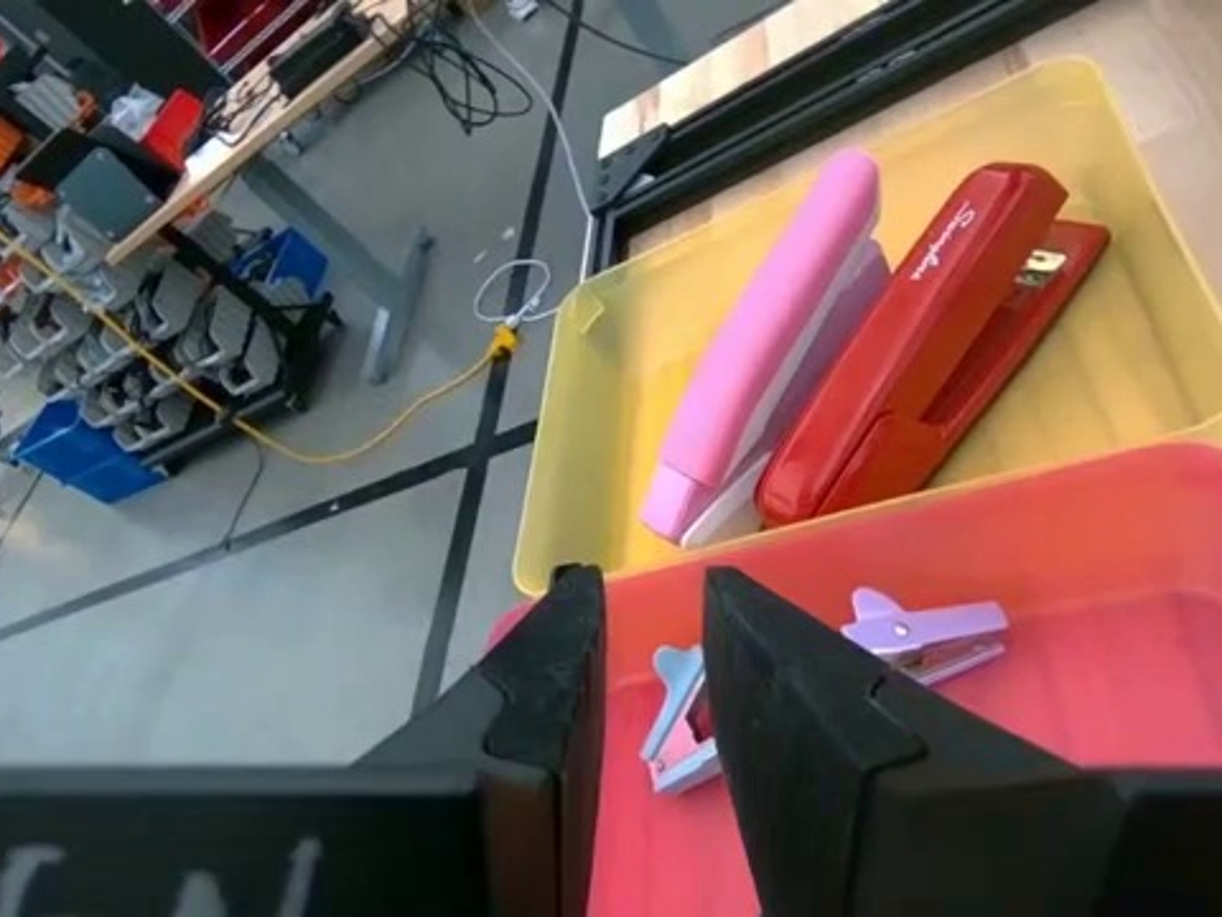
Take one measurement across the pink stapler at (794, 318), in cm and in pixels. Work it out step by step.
Real span ≈ 17.2 cm
Edges: (677, 543), (875, 164)
Span in the image = √((875 − 677)² + (543 − 164)²) = 428 px
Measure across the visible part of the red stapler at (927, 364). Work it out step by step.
Real span ≈ 5.8 cm
Edges: (866, 319), (985, 407)
Span in the image = √((985 − 866)² + (407 − 319)²) = 148 px
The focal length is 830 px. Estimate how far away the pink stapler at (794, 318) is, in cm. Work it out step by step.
Depth = focal length × real span ÷ span in the image = 830 × 17.2 ÷ 428 = 33.4 cm
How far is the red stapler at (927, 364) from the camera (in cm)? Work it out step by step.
Depth = focal length × real span ÷ span in the image = 830 × 5.8 ÷ 148 = 32.5 cm
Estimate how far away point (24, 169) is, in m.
2.156
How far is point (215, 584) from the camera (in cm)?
255.4
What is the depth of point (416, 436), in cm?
234.8
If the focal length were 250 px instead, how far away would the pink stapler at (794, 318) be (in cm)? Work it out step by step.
Depth = focal length × real span ÷ span in the image = 250 × 17.2 ÷ 428 = 10.0 cm
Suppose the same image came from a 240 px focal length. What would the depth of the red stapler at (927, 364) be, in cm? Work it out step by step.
Depth = focal length × real span ÷ span in the image = 240 × 5.8 ÷ 148 = 9.4 cm
